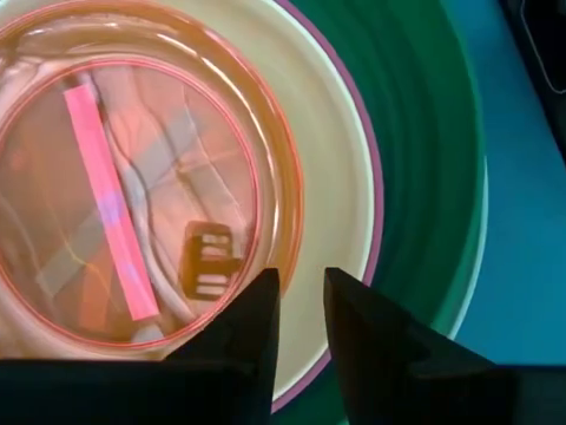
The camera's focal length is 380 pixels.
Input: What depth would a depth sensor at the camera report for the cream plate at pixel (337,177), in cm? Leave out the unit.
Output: 14.5
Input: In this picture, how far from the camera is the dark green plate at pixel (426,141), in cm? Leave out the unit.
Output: 15.5
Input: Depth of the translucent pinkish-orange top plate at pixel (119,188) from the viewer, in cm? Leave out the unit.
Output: 15.0
